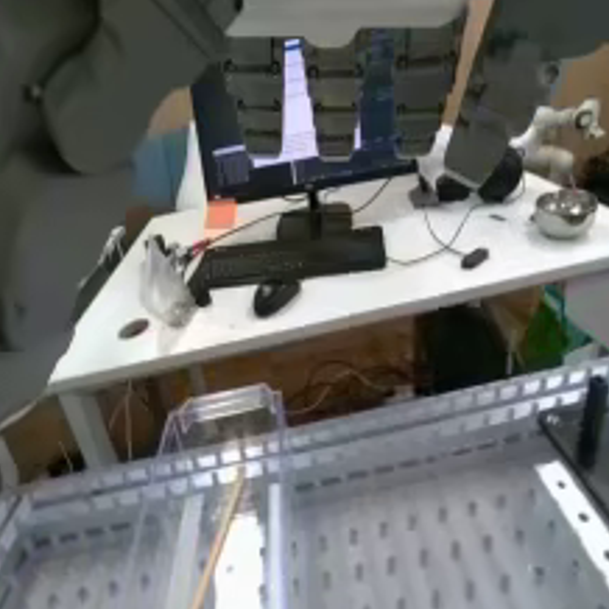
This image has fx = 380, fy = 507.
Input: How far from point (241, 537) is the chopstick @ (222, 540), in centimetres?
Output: 1.7 cm.
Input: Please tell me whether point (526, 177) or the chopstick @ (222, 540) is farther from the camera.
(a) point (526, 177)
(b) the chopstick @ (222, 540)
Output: (a) point (526, 177)
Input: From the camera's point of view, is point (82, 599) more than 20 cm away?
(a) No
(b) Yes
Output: (b) Yes
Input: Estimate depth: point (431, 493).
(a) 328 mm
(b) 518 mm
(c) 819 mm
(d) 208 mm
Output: (a) 328 mm
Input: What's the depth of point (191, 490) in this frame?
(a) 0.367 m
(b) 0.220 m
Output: (a) 0.367 m
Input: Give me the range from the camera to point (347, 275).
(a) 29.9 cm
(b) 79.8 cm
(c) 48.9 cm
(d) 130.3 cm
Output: (b) 79.8 cm
